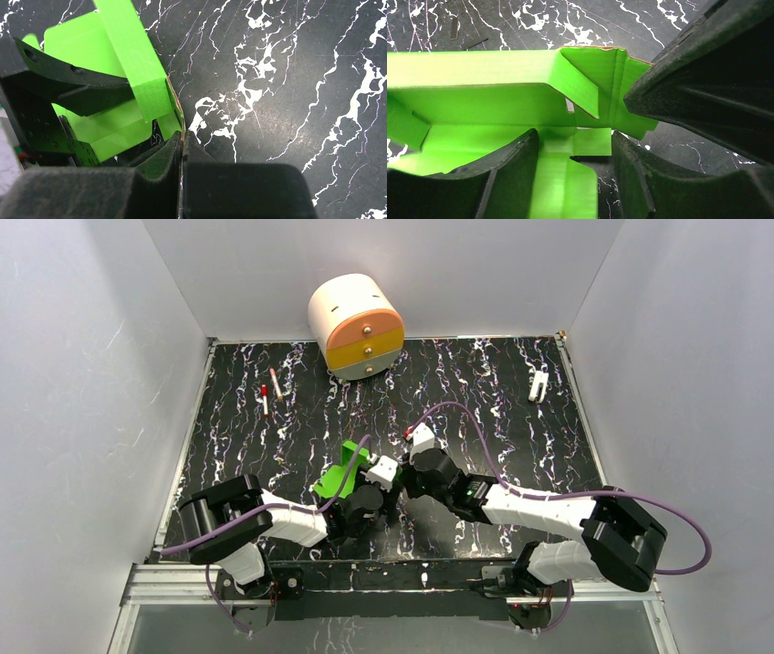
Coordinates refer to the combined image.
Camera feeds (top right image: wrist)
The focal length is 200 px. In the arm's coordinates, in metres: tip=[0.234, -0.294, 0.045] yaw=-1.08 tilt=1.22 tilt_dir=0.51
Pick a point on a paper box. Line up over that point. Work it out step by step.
Paper box: pixel (478, 67)
Spot straight below the gripper: (573, 134)
Gap right in the picture ≈ -0.035 m
Gap up in the picture ≈ 0.011 m
Picture right, in the arm's axes = (cos(yaw), sin(yaw)) = (cos(-1.08), sin(-1.08)) = (0.471, -0.882)
Picture up, in the arm's axes = (-sin(yaw), cos(yaw)) = (0.882, 0.471)
Move = gap right * picture right + gap up * picture up = -0.035 * (0.471, -0.882) + 0.011 * (0.882, 0.471) = (-0.007, 0.036) m
Target = tip + move = (0.234, -0.294) + (-0.007, 0.036) = (0.227, -0.258) m
Distance to move = sqrt((-0.007)^2 + 0.036^2) = 0.037 m
Already lined up (within 0.02 m)? 0.037 >= 0.02, so no
